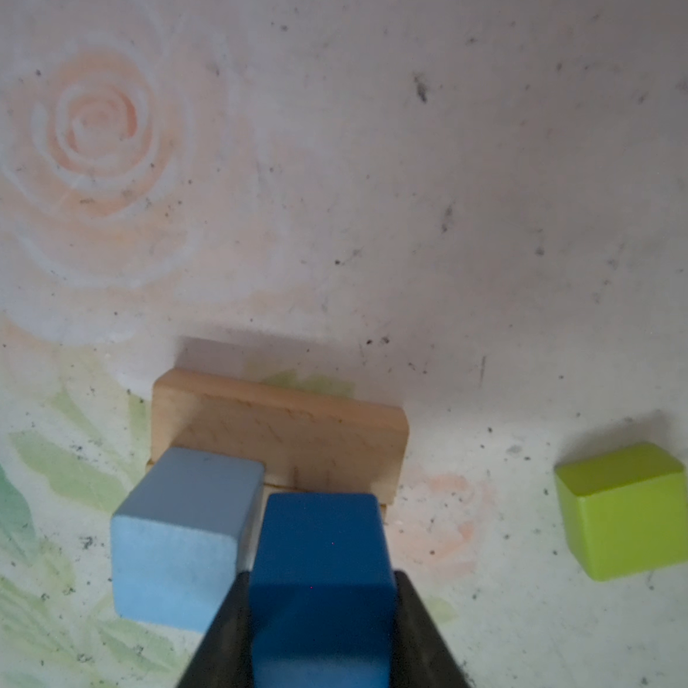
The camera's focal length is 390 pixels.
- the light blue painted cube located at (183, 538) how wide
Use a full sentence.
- The light blue painted cube located at (183, 538) is approximately 3.0cm in width.
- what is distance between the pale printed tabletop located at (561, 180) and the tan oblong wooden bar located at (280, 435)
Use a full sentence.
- Taking depth into account, the pale printed tabletop located at (561, 180) and the tan oblong wooden bar located at (280, 435) are 10.0cm apart.
